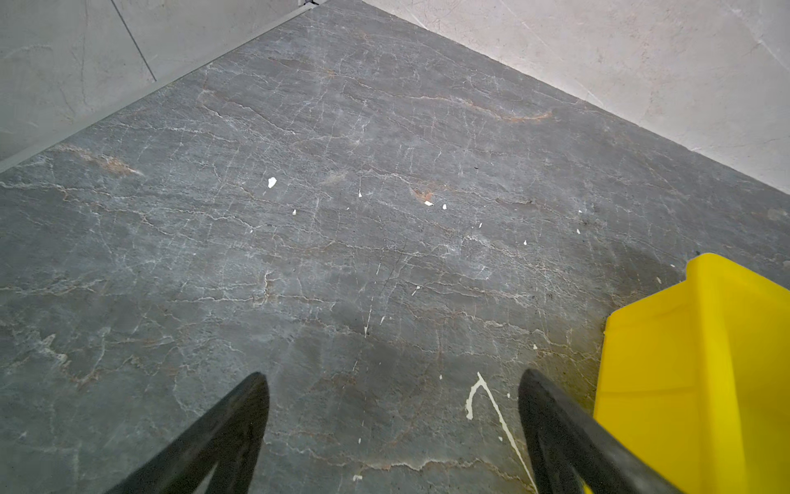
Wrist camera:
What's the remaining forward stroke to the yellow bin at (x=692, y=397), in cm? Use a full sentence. Projected onto the approach axis, the distance from the fingertips to the yellow bin at (x=692, y=397) comes to 1.3 centimetres.
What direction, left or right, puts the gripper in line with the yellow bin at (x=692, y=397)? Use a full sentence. Relative to the end effector, the yellow bin at (x=692, y=397) falls on the right.
